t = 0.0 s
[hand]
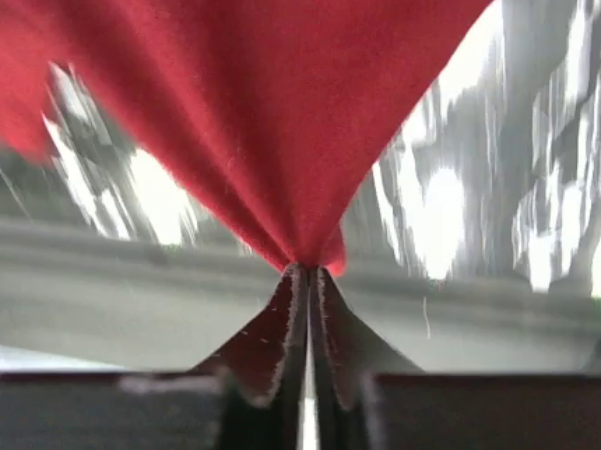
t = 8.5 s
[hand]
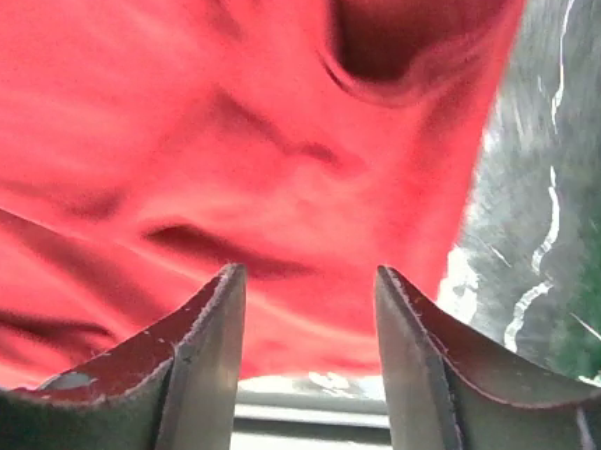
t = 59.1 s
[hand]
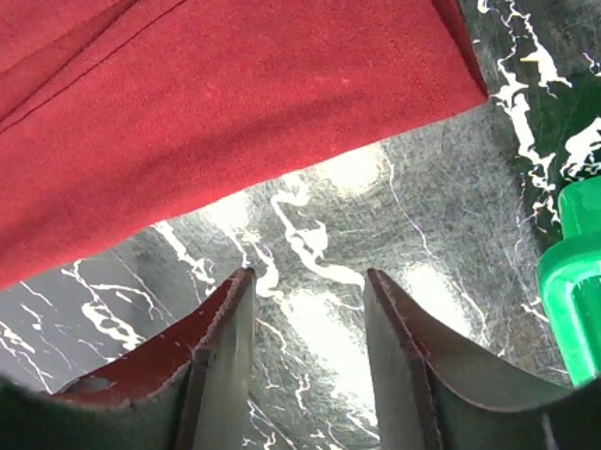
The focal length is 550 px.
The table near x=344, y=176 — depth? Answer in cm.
25.7 centimeters.
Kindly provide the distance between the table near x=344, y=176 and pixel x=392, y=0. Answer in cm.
8.6 centimeters.
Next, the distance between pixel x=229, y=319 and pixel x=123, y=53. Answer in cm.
16.8 centimeters.
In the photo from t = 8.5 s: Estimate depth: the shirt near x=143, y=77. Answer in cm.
22.7 centimeters.
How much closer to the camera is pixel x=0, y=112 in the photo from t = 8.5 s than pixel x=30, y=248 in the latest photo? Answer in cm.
9.0 centimeters.
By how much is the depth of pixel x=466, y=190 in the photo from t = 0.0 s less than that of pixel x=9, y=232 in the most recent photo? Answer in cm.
10.1 centimeters.
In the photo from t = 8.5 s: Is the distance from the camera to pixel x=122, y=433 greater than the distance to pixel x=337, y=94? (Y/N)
N.
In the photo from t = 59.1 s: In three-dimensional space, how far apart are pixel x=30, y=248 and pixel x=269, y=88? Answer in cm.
19.0 centimeters.
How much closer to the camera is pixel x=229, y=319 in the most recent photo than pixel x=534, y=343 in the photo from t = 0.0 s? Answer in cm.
17.2 centimeters.
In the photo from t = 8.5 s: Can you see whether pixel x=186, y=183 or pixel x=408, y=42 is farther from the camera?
Pixel x=186, y=183.
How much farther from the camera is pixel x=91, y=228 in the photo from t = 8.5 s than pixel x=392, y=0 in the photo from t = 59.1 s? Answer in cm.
6.3 centimeters.
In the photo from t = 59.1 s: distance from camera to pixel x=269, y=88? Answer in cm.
23.1 centimeters.
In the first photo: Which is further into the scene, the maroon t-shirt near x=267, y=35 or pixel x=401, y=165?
Pixel x=401, y=165.
